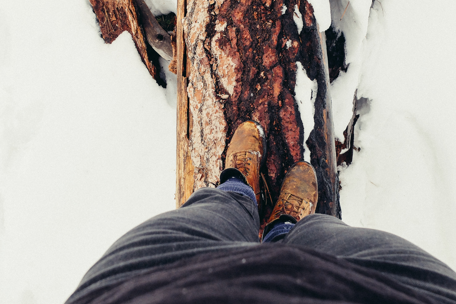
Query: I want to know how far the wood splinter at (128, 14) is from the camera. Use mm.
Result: 1167 mm
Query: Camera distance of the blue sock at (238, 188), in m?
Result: 0.877 m
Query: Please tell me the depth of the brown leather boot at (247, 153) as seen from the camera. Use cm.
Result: 91.9 cm
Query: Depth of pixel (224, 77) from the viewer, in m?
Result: 0.934 m
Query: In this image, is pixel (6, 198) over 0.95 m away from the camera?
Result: Yes
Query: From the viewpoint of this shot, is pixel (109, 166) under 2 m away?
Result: Yes
